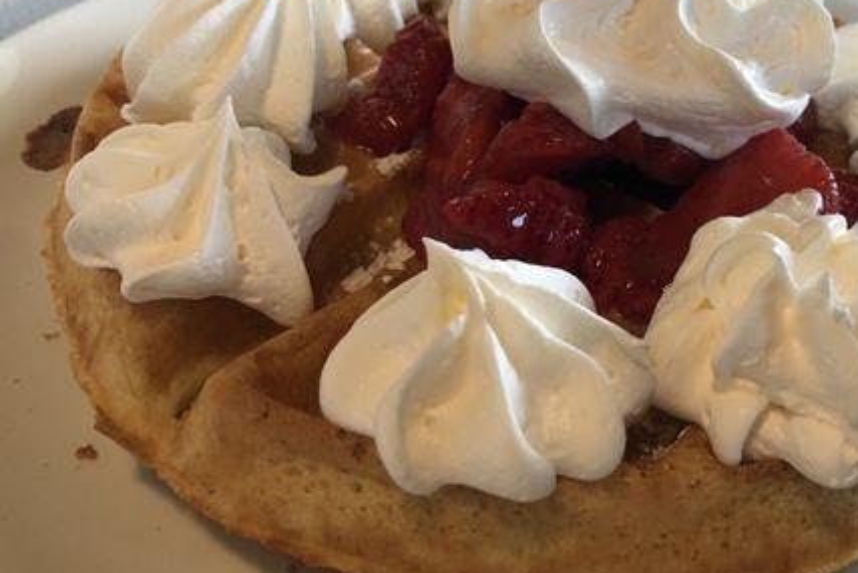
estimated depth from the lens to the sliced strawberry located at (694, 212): 28.4 cm
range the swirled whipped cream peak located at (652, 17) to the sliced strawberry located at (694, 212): 3.0 cm
